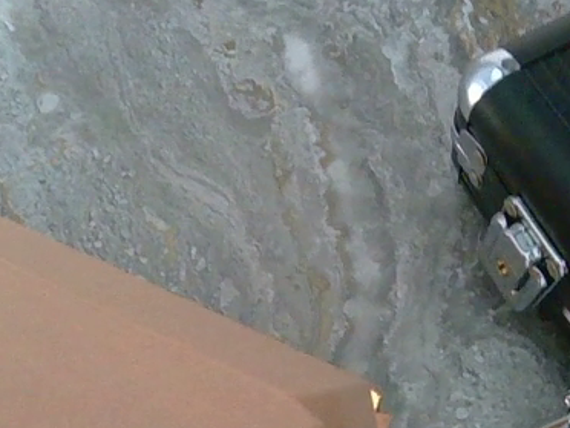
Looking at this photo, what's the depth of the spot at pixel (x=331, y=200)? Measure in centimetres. 22.9 centimetres
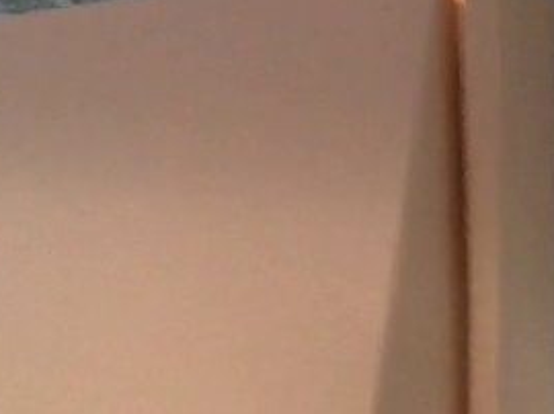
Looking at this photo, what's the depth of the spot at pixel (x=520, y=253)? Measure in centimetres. 13.3 centimetres
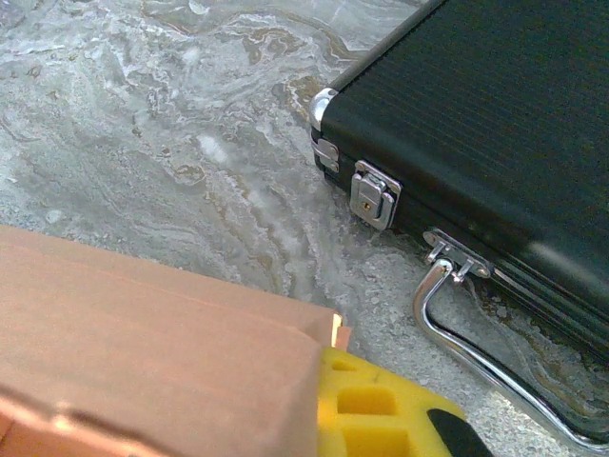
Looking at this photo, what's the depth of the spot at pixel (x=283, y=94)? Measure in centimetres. 28.3 centimetres
